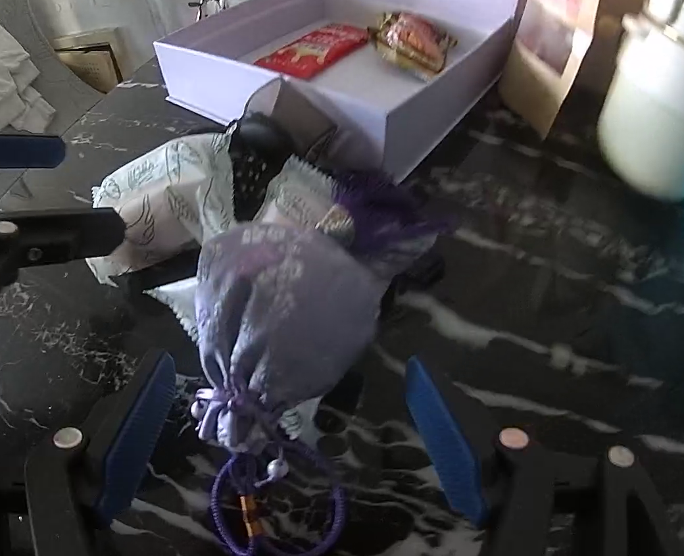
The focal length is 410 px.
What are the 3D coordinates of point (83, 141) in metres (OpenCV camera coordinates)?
(-0.223, -0.118, 0.284)

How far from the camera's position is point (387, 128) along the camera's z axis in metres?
0.194

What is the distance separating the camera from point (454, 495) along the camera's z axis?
2.74 inches

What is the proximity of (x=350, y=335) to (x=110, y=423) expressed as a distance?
0.228 ft

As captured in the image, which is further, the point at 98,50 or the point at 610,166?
the point at 98,50

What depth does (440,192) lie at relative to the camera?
0.236m

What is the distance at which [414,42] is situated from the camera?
0.286 metres

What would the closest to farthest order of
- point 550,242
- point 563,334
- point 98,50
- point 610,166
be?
point 563,334
point 550,242
point 610,166
point 98,50

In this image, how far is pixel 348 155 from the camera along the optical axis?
0.219m

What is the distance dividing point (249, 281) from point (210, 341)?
0.020 m

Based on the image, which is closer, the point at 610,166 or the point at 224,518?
the point at 224,518

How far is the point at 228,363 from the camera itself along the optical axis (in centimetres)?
10.4

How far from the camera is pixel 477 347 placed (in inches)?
7.06

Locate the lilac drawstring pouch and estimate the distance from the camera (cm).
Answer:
(284,293), 10.5 cm

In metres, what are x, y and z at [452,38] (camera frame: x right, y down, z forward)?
(0.113, -0.223, 0.326)

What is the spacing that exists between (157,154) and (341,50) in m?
0.221

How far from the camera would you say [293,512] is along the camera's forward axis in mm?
139

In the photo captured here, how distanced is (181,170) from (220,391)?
0.401 feet
